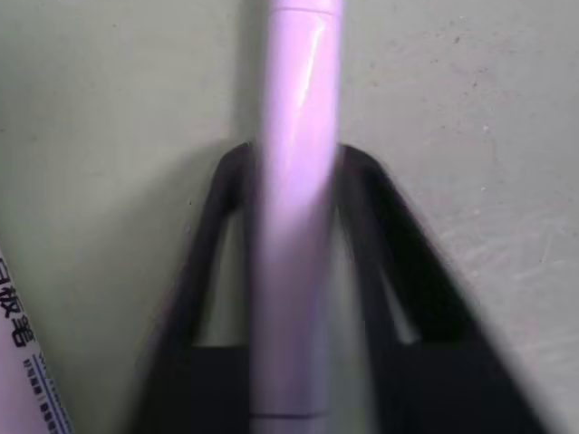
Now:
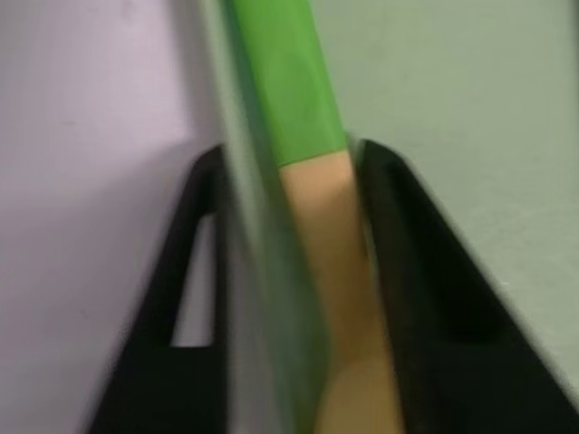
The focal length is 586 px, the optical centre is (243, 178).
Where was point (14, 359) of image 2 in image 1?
out of view
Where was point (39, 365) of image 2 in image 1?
out of view
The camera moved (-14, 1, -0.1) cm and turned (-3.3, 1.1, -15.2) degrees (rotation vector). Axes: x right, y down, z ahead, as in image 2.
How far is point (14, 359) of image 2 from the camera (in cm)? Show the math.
Same point in image 1: out of view, so can't triangulate
Estimated depth ≈ 13.1 cm
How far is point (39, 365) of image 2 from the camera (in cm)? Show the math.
Same point in image 1: out of view, so can't triangulate
Estimated depth ≈ 13.1 cm
